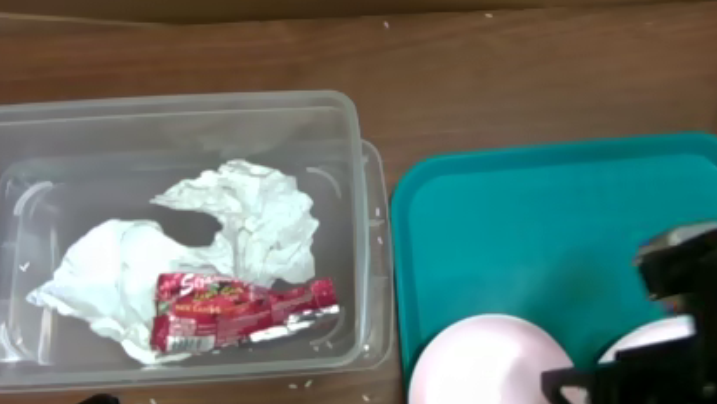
Prompt: What's the z-distance of the point at (247,147) from the camera?
Response: approx. 46.0 centimetres

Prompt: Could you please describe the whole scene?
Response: A clear plastic container holding crumpled white paper and a red wrapper sits on a brown wooden surface. To its right is a teal tray with pale round dishes on it, and part of a dark gripper is visible at the right edge.

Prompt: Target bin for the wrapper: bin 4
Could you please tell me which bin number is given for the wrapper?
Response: The wrapper should go in bin 4.

Prompt: What's the range from the camera to the point at (418,108)?
Response: approx. 49.9 centimetres

Prompt: Which is farther from the spot the photo was taken from, the point at (49,33) or the crumpled paper napkins @ (251,209)?
Response: the point at (49,33)

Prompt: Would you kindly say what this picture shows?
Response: The picture shows a clear plastic bin with crumpled white paper and a red wrapper inside, next to a teal tray with pale round dishes on a wooden surface.

Prompt: Quick one: depth of the red snack wrapper @ (241,310)?
Response: approx. 42.5 centimetres

